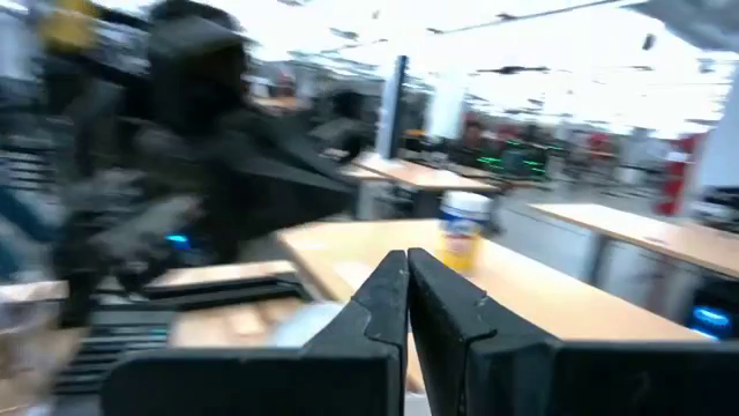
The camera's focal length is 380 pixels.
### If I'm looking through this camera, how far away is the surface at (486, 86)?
4669 millimeters.

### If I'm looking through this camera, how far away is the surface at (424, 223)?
1451 millimeters.

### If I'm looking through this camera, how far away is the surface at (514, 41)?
4502 millimeters.

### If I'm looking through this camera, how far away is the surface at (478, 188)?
2676 millimeters.

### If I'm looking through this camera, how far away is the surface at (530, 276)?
1036 millimeters.

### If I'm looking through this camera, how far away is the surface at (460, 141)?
3740 millimeters.

